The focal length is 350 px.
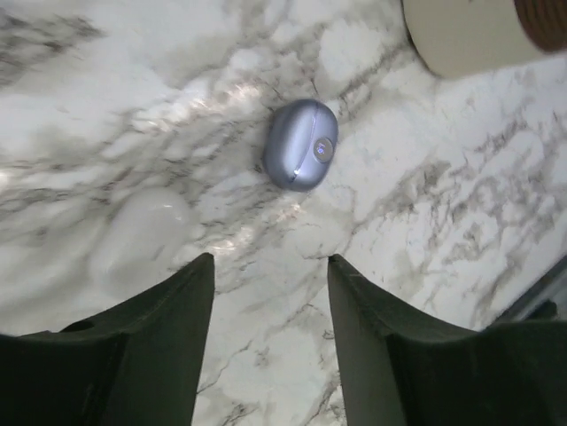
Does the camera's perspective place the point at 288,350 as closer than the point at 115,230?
No

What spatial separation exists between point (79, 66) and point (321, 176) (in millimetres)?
154

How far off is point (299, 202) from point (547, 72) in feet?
1.224

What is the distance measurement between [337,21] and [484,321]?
1.197 ft

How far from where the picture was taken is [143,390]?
2.92 inches

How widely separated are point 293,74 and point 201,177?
9.9cm

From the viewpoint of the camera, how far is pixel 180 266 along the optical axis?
0.730 ft

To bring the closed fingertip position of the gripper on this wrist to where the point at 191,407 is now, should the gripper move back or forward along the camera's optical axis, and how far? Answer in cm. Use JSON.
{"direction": "back", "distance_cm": 3.6}

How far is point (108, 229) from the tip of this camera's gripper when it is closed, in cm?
9.8

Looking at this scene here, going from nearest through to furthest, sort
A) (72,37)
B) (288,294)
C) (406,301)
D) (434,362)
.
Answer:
(434,362) < (72,37) < (288,294) < (406,301)

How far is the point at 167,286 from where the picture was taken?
104mm

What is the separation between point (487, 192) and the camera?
1.240ft

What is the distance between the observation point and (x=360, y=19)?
0.878 feet

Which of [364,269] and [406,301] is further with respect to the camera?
[406,301]

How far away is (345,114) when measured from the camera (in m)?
0.272

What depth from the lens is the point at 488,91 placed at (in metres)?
0.358

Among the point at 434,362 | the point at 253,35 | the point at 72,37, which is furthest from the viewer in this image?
the point at 253,35

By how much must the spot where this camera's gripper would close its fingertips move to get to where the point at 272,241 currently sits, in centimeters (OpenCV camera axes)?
(-0.3, -0.1, 10.4)

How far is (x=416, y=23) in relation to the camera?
279mm

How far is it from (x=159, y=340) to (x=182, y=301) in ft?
0.062

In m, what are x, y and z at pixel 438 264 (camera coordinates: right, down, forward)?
(0.156, 0.048, 0.351)

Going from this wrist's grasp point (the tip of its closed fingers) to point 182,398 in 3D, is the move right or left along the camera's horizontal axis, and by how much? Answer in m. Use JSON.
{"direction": "left", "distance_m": 0.024}

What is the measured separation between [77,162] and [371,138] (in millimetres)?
213

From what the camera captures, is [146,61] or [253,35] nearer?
[146,61]

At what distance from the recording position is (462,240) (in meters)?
0.366

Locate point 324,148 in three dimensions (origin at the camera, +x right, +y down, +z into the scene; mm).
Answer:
(26, -46, 233)

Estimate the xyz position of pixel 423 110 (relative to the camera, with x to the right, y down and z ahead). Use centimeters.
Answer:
(12.6, -9.7, 31.4)
